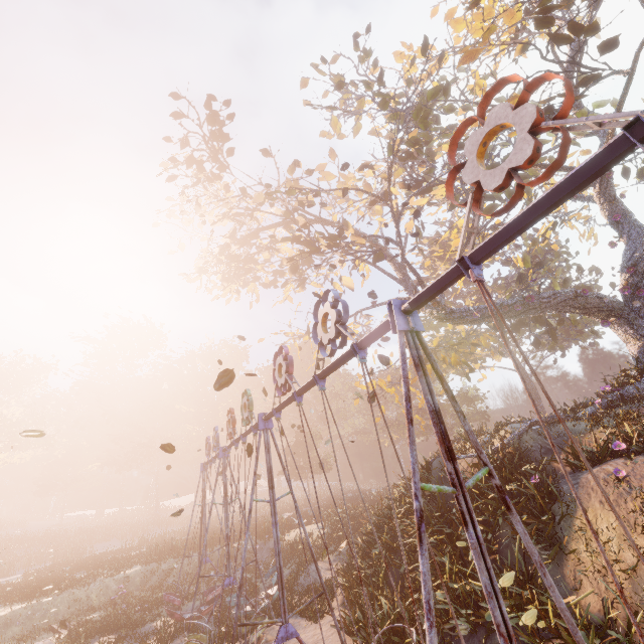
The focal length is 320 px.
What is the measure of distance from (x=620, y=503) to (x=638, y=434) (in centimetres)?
319

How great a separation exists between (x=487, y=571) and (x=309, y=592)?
1459cm

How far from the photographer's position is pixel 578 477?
31.2ft

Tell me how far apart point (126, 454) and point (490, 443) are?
59657mm

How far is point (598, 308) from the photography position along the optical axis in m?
14.4

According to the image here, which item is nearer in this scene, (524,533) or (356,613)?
(524,533)

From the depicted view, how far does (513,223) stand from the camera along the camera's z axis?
8.87ft

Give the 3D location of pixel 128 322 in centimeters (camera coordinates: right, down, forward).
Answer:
(-4203, 11, 6988)

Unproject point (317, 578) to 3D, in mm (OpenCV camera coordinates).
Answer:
(-224, 12675, 15938)

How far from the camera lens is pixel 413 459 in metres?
3.05

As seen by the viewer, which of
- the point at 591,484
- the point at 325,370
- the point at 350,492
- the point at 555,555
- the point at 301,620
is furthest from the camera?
the point at 350,492

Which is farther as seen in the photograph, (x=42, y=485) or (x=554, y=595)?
(x=42, y=485)

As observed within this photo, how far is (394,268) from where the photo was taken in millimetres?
21594

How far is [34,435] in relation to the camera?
4344 mm

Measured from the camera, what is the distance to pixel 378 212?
20859mm

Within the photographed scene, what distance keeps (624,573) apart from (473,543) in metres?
7.60

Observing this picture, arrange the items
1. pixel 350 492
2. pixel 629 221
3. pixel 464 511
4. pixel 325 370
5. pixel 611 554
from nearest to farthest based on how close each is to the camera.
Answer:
1. pixel 464 511
2. pixel 325 370
3. pixel 611 554
4. pixel 629 221
5. pixel 350 492

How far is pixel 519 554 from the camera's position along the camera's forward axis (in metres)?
8.62

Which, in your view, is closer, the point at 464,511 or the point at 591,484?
the point at 464,511

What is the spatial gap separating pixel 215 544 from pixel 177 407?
39.5m

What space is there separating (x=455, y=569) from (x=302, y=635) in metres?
5.83

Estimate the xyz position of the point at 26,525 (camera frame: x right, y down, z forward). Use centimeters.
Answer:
(-4852, 3348, 5291)

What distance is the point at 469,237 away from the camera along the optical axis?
60.5 feet
